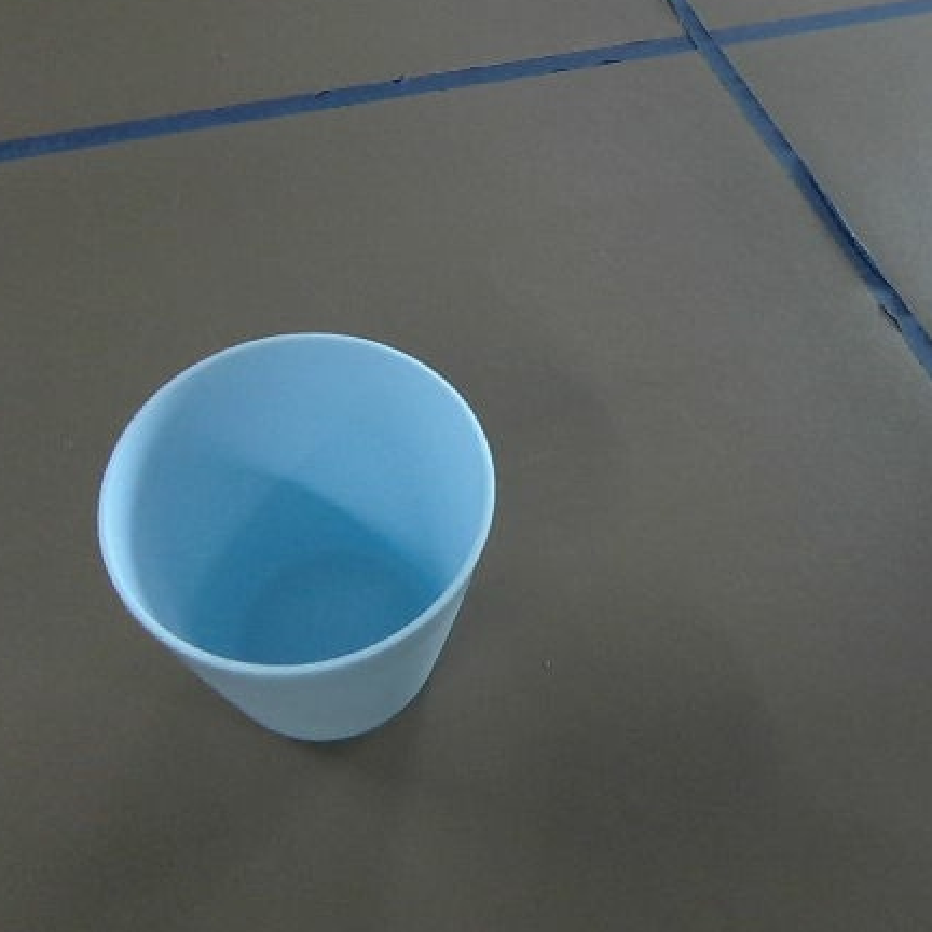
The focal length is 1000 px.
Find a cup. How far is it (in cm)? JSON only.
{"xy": [296, 505], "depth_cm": 26.0}
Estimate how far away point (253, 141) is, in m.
0.36
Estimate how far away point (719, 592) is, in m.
0.30
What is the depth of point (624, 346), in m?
0.34
